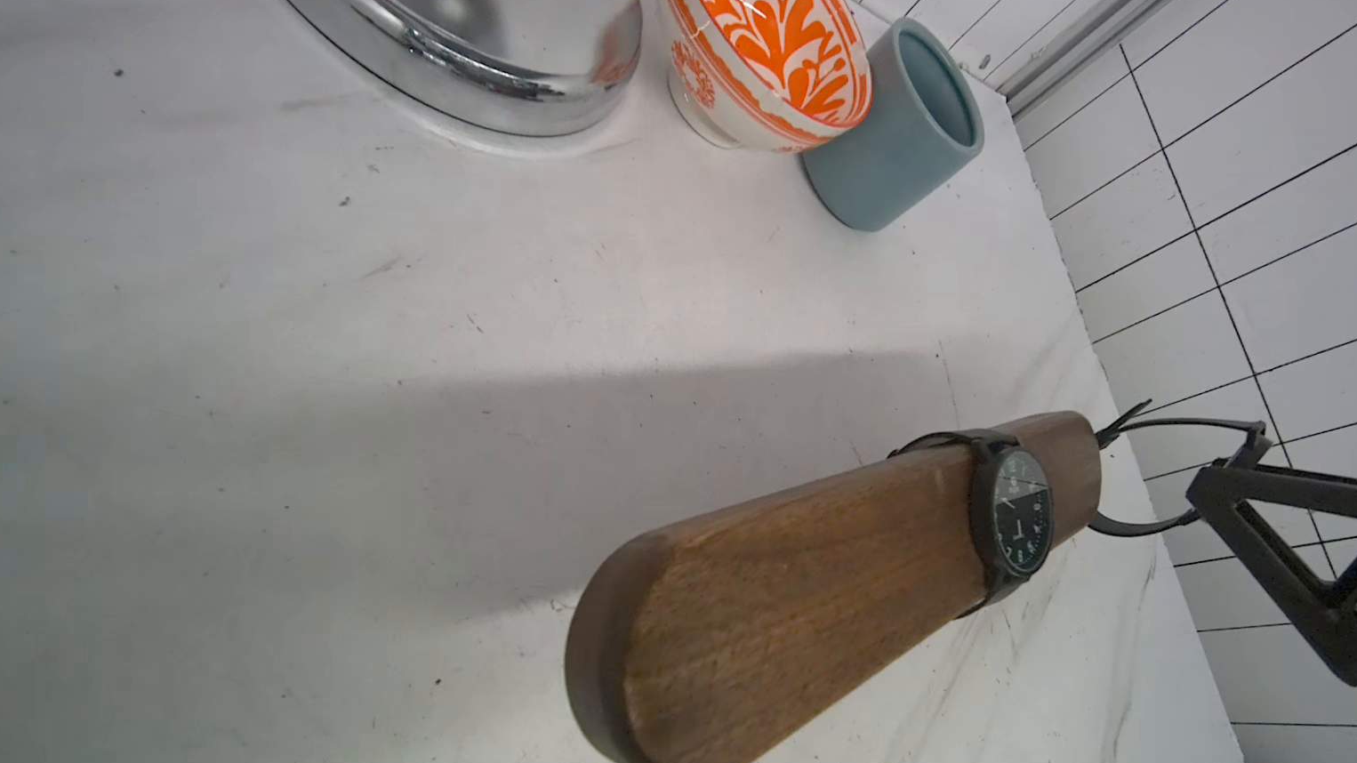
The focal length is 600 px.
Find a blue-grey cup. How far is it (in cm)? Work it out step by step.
Pixel: (874, 172)
Endpoints: (816, 191), (958, 68)
Apparent size = √((958 - 816)² + (191 - 68)²) = 188 px
Real size ≈ 10.0 cm
Distance = focal length × real size / apparent size = 600 × 10.0 / 188 = 31.9 cm
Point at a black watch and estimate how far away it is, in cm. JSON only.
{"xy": [1011, 502], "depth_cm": 19.7}
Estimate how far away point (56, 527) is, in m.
0.127
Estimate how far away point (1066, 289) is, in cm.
55.2
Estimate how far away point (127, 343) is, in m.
0.142
